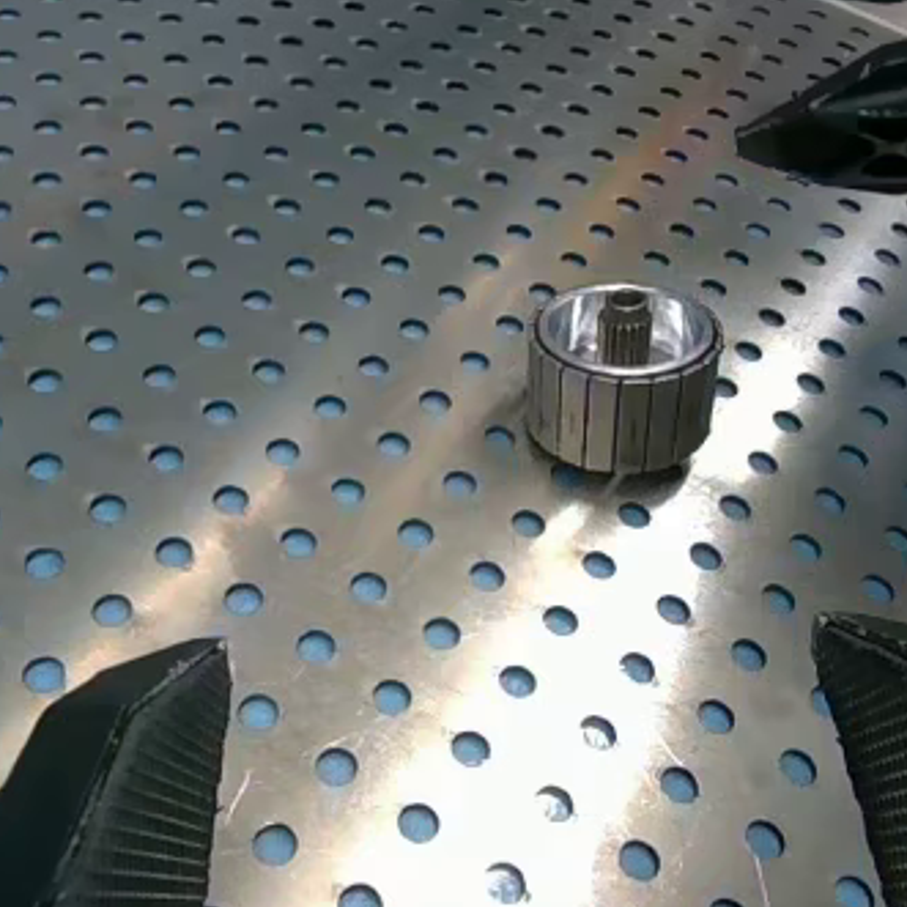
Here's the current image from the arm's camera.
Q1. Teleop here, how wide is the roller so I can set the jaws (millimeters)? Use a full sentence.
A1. The span of the roller from edge to edge is 43 mm.

